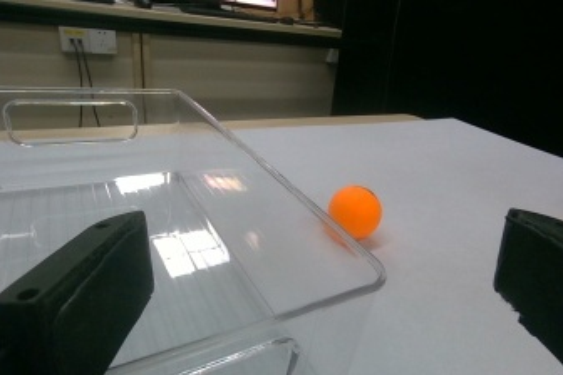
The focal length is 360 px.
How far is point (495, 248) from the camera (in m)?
0.30
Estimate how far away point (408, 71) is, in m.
1.34
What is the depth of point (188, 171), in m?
0.30
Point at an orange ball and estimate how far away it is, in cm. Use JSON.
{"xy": [354, 205], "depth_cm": 26.3}
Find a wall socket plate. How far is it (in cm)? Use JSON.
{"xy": [98, 39], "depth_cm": 124.4}
